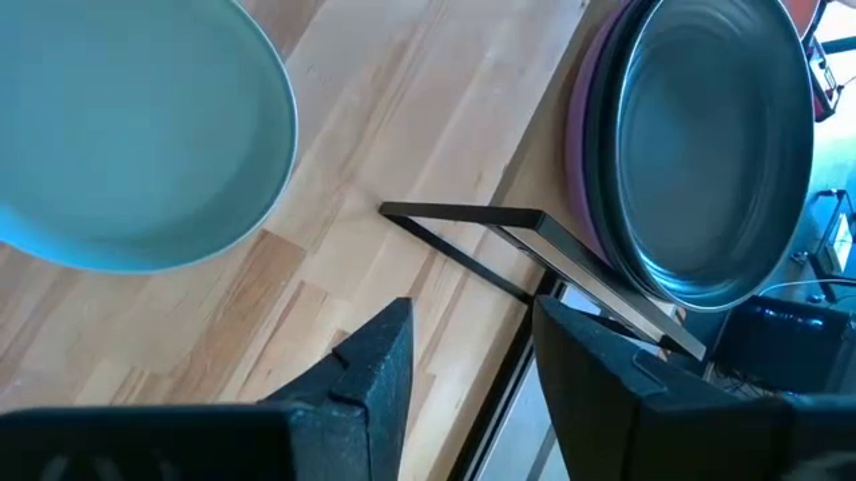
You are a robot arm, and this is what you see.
> Exercise: find the lateral displacement from the fingertips to the dark grey plate at (709, 142). Measure in cm. Tell me briefly.
Approximately 16.7 centimetres to the right.
> Depth reading at the dark grey plate at (709, 142)? Measure in cm. Answer in a sentence.
The camera is 27.9 centimetres from the dark grey plate at (709, 142).
> For the dark grey plate at (709, 142), give the up-or-down offset from the gripper's boresight in the wrist image. Measure in cm. Tell me briefly.
Should be 1.8 centimetres up.
